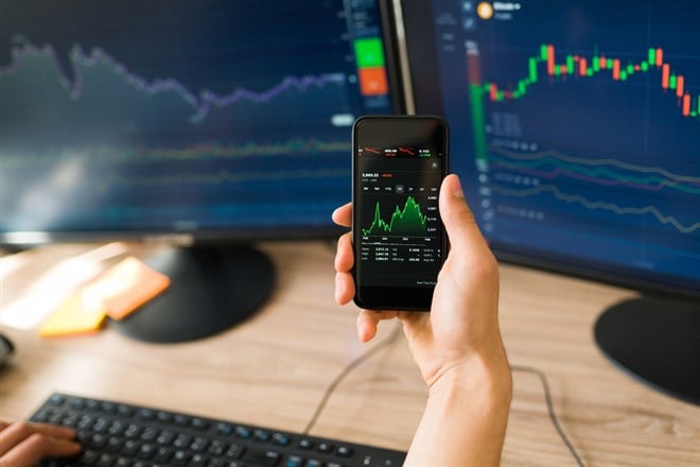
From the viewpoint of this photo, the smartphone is 79.6 cm away.
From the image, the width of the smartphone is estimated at 6.6 cm.
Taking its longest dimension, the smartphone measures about 14.7 cm.
